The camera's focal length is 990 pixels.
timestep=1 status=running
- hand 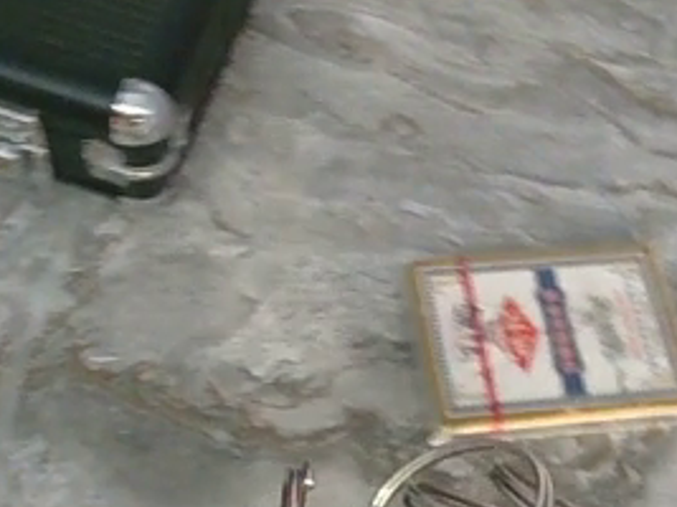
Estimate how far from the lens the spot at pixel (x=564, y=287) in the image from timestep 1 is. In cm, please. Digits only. 34.2
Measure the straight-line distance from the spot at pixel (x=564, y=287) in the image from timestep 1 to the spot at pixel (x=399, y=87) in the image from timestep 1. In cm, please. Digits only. 10.7
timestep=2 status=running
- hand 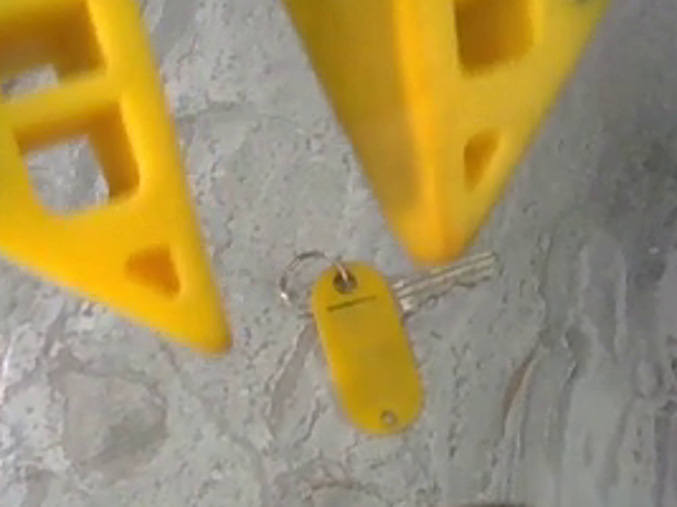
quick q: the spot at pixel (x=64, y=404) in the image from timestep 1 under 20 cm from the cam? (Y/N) N.
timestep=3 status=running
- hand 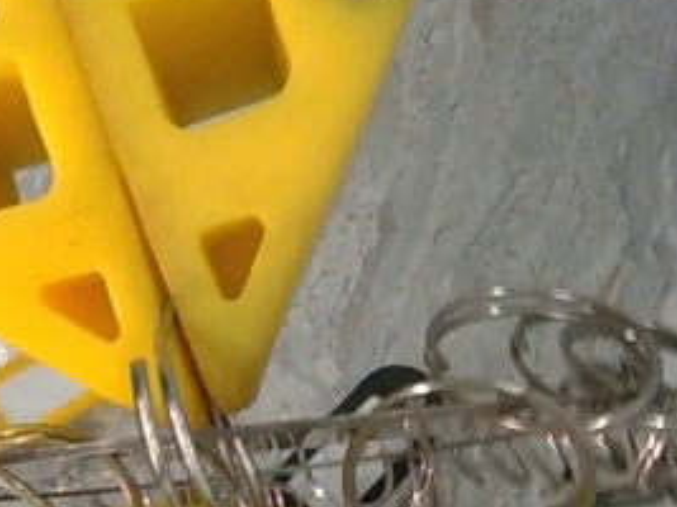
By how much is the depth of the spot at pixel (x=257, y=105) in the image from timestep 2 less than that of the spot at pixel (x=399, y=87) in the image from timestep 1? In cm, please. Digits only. 8.4
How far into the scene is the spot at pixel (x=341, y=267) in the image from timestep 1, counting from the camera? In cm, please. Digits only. 35.5
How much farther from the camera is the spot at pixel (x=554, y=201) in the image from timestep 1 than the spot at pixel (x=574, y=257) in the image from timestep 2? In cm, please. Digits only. 9.4
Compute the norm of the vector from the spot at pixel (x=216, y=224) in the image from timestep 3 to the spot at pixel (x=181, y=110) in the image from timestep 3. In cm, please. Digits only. 1.5
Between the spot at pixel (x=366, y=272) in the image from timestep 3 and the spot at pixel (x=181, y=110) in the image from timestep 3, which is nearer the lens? spot at pixel (x=181, y=110) in the image from timestep 3
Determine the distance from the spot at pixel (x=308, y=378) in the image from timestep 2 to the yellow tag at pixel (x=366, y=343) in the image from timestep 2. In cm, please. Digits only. 1.8
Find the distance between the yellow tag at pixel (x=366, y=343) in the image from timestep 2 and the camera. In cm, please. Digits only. 26.9
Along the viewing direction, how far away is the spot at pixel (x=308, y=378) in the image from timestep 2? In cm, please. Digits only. 26.9
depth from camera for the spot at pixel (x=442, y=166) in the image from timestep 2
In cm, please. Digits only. 11.4
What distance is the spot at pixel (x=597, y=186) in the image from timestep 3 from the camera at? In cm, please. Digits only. 25.9
